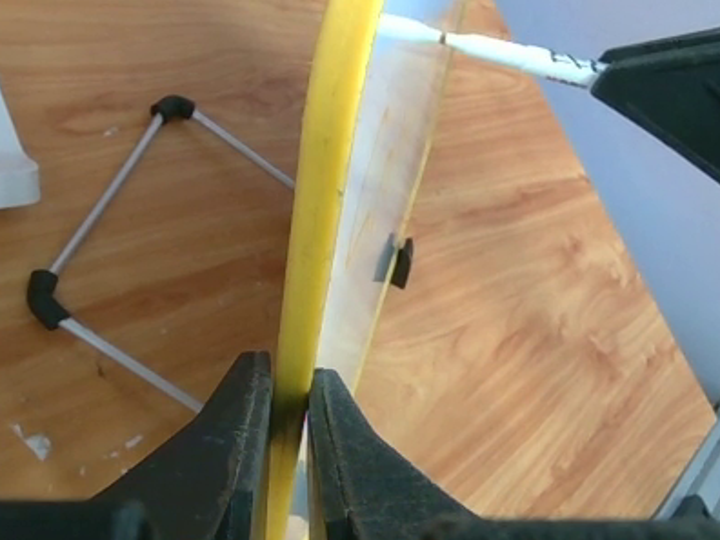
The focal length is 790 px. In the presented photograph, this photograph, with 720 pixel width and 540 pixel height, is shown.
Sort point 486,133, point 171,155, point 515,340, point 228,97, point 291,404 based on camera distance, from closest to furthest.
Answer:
point 291,404
point 171,155
point 228,97
point 515,340
point 486,133

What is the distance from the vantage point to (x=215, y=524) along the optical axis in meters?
0.069

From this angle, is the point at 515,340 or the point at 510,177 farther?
the point at 510,177

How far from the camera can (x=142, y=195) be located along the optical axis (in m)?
0.368

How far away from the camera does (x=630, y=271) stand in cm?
75.2

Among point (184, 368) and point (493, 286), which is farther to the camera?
point (493, 286)

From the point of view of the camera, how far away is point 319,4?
55.4 centimetres

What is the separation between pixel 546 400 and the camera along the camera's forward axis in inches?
21.69

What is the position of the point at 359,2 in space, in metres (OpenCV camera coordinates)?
(0.000, -0.030, 0.089)

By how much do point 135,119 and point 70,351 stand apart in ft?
0.438

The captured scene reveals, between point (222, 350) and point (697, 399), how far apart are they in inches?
21.11

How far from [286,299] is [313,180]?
0.022 meters

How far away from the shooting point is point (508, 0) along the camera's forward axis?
84.7 cm

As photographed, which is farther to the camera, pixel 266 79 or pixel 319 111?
pixel 266 79

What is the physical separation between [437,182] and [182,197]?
234 millimetres

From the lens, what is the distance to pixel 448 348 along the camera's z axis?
19.53 inches

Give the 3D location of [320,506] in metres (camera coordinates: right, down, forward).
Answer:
(-0.004, 0.025, 0.083)

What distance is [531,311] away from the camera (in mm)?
589

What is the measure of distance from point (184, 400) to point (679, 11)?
0.642 metres

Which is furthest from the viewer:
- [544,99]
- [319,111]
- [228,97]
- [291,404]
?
[544,99]

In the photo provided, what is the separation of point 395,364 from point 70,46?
24.2cm

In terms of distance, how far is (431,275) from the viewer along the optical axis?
51.5 centimetres

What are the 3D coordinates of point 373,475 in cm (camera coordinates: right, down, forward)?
(0.1, 2.3, 8.9)
